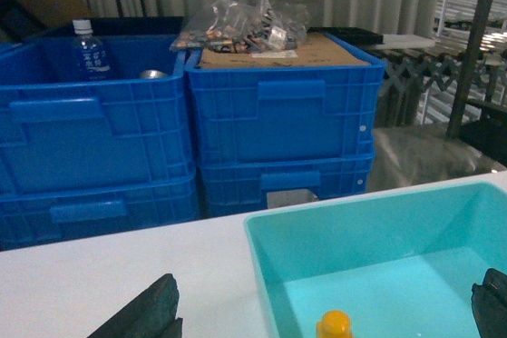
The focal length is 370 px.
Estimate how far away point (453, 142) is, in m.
1.530
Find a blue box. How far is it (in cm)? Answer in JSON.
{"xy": [263, 114], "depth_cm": 59.4}
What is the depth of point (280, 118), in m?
0.602
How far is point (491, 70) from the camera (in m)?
1.715
